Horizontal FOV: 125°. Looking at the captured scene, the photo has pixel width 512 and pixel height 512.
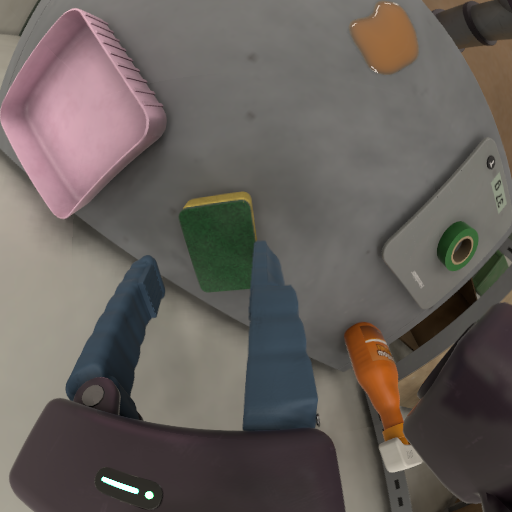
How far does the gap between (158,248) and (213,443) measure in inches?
9.36

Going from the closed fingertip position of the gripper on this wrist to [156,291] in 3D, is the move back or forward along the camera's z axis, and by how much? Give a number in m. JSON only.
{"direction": "back", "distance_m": 0.022}

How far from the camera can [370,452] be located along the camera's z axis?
0.290 m

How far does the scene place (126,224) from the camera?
9.21 inches

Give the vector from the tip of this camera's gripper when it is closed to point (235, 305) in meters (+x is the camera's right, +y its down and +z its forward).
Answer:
(-0.026, 0.059, 0.103)

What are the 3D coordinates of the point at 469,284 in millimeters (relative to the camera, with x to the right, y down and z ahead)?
(645, 86, 496)

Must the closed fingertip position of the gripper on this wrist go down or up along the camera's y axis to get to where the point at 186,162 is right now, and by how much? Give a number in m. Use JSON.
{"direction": "up", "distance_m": 0.092}

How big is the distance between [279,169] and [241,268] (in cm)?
10.1

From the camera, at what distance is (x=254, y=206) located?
0.226 metres

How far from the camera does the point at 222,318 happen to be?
0.318 meters

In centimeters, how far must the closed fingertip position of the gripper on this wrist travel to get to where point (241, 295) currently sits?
10.6

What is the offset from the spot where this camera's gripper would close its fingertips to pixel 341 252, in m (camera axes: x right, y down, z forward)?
(0.097, -0.008, 0.060)

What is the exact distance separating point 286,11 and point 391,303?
376mm

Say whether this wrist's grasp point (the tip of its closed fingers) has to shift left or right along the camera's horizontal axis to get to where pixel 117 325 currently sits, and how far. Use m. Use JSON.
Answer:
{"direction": "left", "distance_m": 0.074}

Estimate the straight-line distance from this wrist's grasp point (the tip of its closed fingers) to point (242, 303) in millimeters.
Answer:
117

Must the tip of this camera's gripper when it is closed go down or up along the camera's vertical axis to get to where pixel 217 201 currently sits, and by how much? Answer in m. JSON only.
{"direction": "up", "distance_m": 0.052}

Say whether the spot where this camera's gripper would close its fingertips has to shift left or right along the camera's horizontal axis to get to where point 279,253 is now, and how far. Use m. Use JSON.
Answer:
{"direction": "right", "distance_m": 0.026}

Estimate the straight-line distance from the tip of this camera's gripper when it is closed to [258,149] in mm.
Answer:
100

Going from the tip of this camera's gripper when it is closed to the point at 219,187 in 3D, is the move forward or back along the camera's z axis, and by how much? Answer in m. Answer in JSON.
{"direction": "forward", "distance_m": 0.021}

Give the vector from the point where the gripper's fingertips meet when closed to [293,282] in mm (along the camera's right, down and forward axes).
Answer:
(45, 27, 83)
